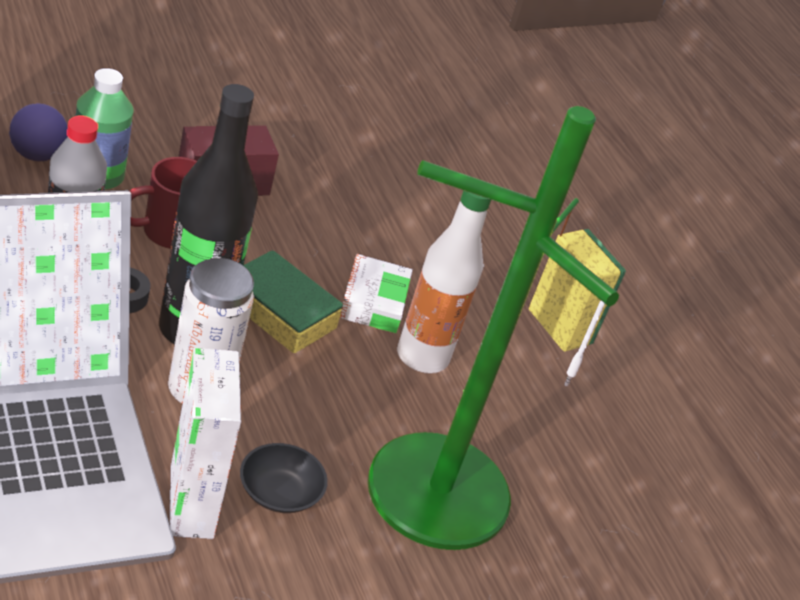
the point at (333, 380) z distance from camera = 1.5 meters.
depth order the bottle @ (212, 205) vs the box @ (376, 293) - farther = The box.
the point at (746, 431) observed depth = 1.6 meters.
distance camera to the jar @ (211, 315) = 1.3 meters.
lens-to-point at (405, 452) distance = 1.4 meters.
farther from viewpoint the point at (663, 196) vs the point at (200, 198) = The point at (663, 196).
the box @ (376, 293) to the jar @ (211, 315) dist = 0.3 meters.
